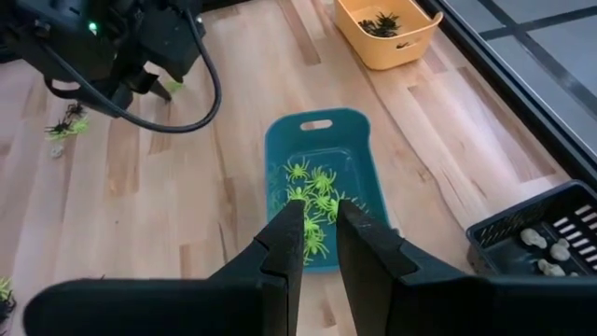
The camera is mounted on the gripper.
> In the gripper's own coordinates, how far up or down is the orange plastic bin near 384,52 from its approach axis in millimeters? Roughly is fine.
Up: 54 millimeters
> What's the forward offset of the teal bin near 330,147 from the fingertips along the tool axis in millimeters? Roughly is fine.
230 millimeters
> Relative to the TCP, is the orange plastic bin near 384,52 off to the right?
Yes
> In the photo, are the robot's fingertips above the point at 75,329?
Yes
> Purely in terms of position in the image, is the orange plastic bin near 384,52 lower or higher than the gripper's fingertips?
Higher
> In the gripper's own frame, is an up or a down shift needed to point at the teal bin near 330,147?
Down
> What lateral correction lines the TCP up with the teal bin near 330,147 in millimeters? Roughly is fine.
Right: 27 millimeters
